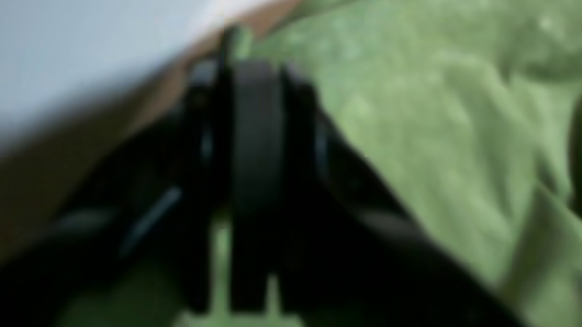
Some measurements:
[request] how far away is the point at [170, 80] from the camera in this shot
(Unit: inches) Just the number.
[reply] 8.1
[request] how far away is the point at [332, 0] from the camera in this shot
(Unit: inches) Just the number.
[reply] 9.3
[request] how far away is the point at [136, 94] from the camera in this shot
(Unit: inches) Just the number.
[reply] 7.9
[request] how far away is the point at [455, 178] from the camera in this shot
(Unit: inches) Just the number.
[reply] 9.0
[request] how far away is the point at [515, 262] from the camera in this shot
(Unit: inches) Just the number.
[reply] 9.1
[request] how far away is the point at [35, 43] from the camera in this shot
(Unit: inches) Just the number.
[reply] 7.4
